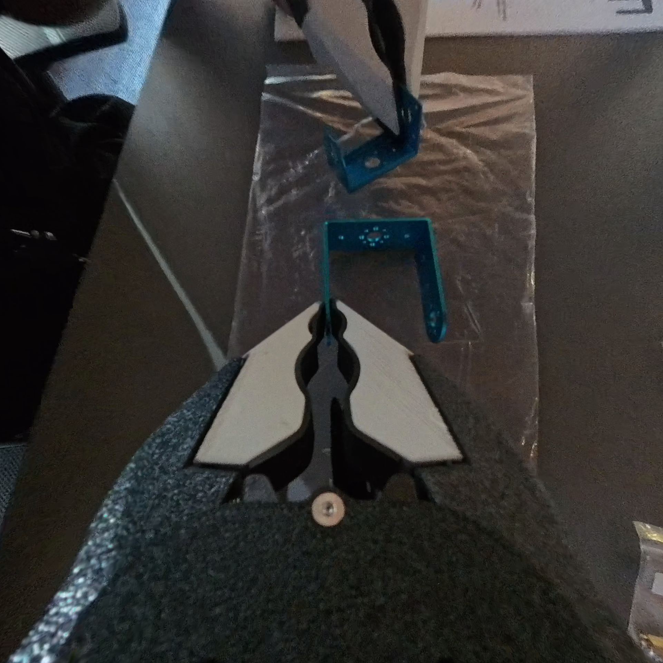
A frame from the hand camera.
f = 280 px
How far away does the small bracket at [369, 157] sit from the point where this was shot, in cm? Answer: 15.8 centimeters.
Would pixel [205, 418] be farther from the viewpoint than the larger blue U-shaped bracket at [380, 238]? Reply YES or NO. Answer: NO.
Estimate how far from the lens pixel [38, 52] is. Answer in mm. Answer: 338 millimeters.
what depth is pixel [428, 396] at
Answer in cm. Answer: 8.0 centimeters.
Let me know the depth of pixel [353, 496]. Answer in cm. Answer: 15.0 centimeters.
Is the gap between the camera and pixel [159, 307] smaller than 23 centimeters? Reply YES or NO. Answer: YES.
